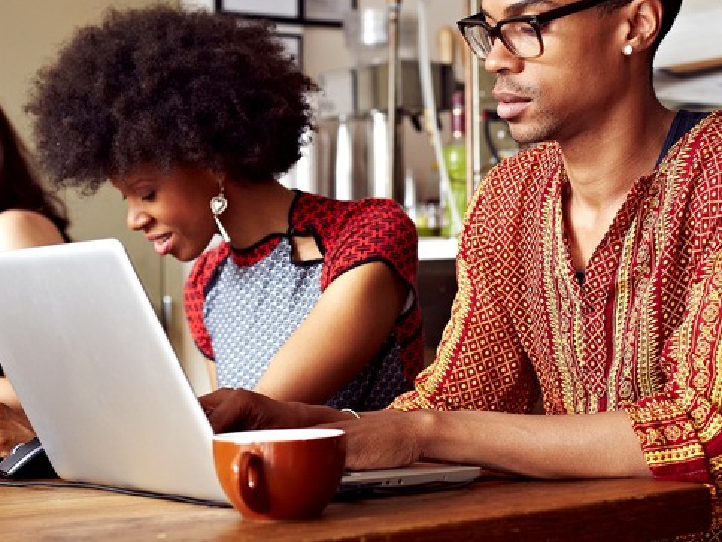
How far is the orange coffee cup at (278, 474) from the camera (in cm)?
95.2
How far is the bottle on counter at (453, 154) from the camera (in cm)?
334.4
